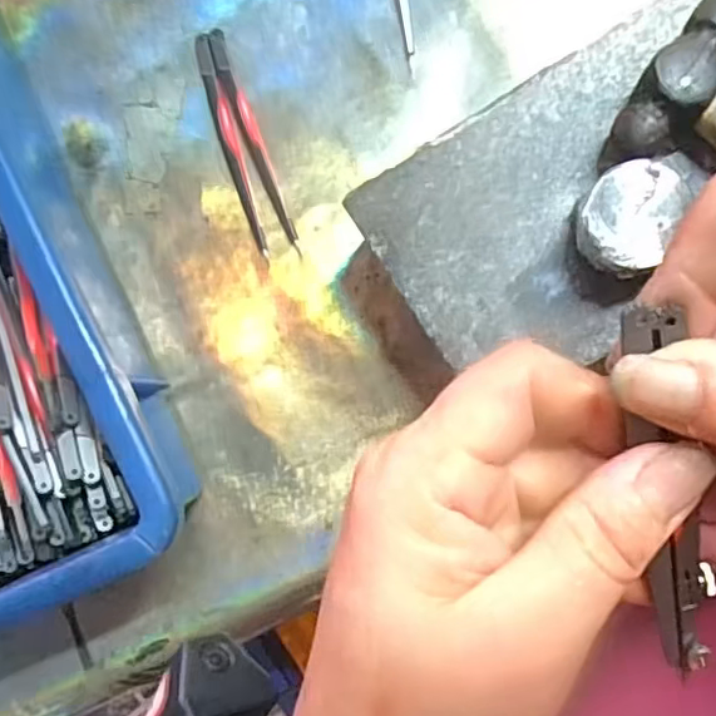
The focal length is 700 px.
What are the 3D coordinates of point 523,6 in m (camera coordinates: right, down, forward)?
(0.073, -0.153, 0.307)

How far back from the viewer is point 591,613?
0.142m

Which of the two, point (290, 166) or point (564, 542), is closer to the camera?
point (564, 542)

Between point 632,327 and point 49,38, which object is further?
point 49,38

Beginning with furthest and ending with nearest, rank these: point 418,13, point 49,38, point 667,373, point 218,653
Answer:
point 49,38, point 418,13, point 218,653, point 667,373

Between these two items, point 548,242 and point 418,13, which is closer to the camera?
point 548,242

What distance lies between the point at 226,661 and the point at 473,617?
12.4 cm

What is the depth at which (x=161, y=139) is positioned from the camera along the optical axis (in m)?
0.337

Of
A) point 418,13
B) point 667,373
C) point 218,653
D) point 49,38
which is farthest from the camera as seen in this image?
point 49,38

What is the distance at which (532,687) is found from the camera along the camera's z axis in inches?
5.53

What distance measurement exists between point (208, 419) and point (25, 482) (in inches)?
3.15

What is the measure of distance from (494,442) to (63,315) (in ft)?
0.591

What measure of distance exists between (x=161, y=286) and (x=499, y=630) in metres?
0.248

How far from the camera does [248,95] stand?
326 mm

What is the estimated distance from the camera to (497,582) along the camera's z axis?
14.7 cm

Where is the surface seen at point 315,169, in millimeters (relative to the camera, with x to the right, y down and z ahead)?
(-19, -86, 323)

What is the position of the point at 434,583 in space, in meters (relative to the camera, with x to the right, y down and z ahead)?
(0.016, 0.047, 0.146)

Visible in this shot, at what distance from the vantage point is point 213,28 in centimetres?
33.0

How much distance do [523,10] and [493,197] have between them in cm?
11.3

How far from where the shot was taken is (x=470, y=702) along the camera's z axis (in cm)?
14.0

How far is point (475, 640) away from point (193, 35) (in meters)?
0.300

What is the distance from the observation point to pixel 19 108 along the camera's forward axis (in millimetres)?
342

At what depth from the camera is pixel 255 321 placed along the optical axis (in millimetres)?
328
